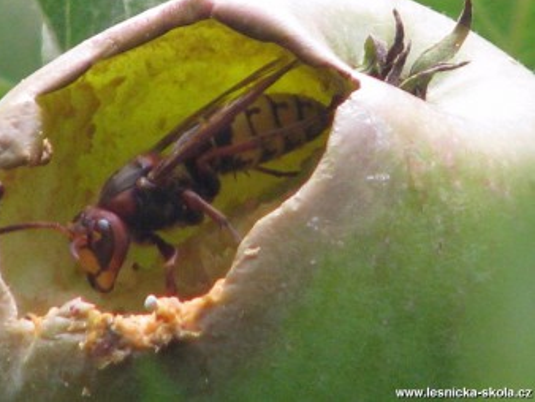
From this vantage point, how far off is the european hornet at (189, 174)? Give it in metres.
0.174

